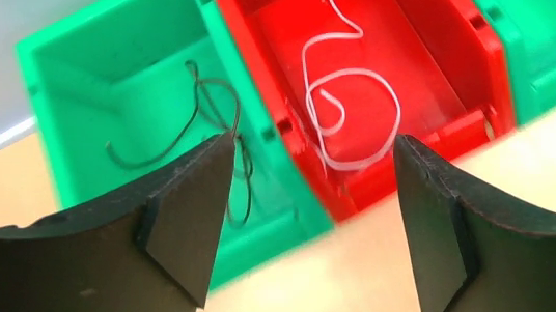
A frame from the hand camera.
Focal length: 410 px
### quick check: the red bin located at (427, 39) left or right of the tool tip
right

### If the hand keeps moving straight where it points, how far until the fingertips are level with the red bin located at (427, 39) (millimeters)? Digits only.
120

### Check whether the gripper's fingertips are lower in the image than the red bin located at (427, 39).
yes

